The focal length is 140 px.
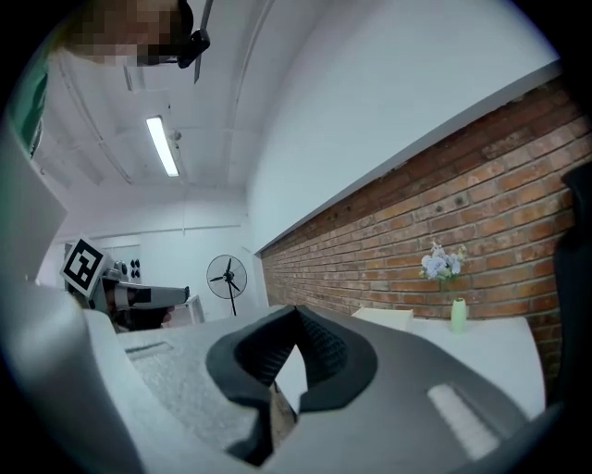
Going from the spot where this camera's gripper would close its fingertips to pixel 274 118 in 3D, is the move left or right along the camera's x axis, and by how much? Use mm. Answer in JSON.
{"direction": "left", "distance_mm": 272}

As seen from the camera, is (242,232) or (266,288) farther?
(242,232)

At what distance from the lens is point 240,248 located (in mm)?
2978

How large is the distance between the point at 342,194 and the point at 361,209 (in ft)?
0.446

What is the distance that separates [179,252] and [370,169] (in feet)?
11.266

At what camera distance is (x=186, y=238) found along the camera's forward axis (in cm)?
255.7

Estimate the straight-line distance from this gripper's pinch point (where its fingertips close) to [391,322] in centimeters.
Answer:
55.3

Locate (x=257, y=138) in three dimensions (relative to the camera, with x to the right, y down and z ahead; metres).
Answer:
(-0.654, -1.620, 2.017)

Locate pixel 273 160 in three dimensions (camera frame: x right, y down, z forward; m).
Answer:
(-0.274, -0.874, 1.507)

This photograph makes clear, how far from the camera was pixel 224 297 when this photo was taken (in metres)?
2.240

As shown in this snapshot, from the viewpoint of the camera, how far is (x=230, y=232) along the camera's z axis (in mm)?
2965

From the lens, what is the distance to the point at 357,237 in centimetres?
77.9

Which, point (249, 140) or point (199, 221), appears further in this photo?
point (199, 221)

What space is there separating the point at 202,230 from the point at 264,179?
195.0cm

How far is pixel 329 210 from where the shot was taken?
97.5 cm

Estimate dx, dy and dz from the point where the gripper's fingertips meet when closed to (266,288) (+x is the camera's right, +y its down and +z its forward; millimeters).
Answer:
(-608, 1033, 2629)

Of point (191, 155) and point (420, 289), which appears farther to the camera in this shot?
point (191, 155)

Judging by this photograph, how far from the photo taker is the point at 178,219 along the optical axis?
2.563m

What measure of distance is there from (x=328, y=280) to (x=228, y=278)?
1939mm

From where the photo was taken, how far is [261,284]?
112.54 inches

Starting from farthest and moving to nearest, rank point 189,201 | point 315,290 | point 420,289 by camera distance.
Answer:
point 189,201 → point 315,290 → point 420,289

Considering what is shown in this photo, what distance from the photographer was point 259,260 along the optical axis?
297.9 centimetres

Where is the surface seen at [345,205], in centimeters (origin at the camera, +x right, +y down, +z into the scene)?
(30.5, -19.1, 84.0)

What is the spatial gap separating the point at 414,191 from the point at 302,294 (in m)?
1.326

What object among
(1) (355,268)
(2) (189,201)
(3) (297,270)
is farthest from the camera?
(2) (189,201)

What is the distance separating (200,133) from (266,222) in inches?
71.22

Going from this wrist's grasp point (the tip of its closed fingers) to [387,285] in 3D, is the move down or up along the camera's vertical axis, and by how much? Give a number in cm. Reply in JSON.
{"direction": "down", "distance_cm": 20.1}
